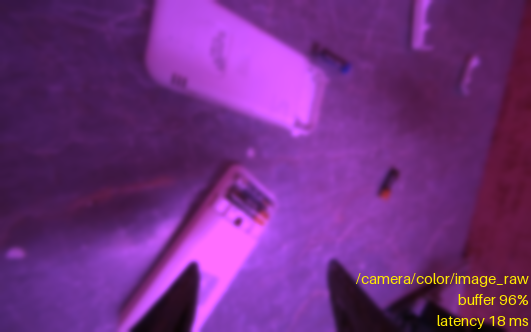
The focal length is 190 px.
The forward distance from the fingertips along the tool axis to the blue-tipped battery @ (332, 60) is 13 cm.
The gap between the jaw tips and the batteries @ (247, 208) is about 6 cm.
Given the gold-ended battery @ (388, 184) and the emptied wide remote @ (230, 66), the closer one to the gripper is the emptied wide remote.
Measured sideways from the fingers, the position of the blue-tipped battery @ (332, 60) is 7 cm right.
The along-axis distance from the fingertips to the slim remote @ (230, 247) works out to 4 cm.
